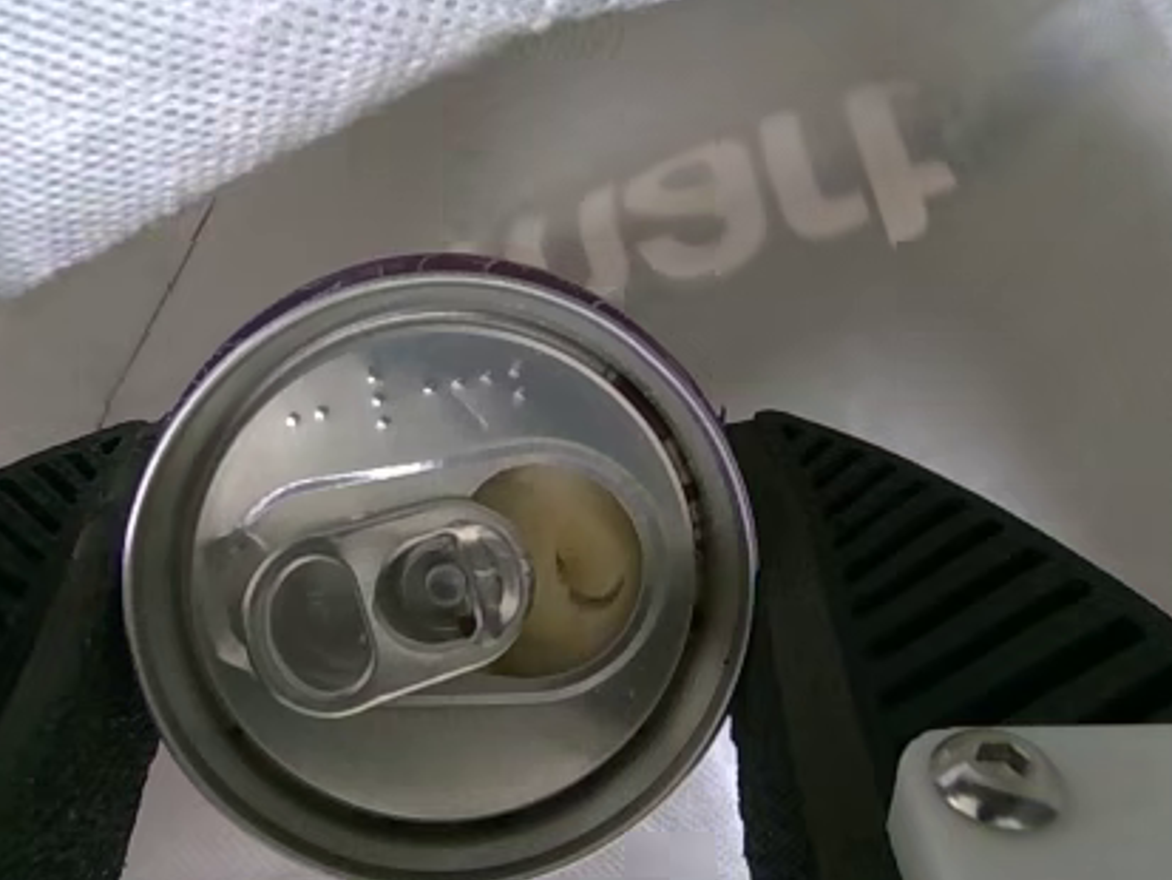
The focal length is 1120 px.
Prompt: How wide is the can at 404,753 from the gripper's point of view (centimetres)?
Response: 5.4 cm.

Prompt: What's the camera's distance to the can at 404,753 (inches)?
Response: 3.8 in.

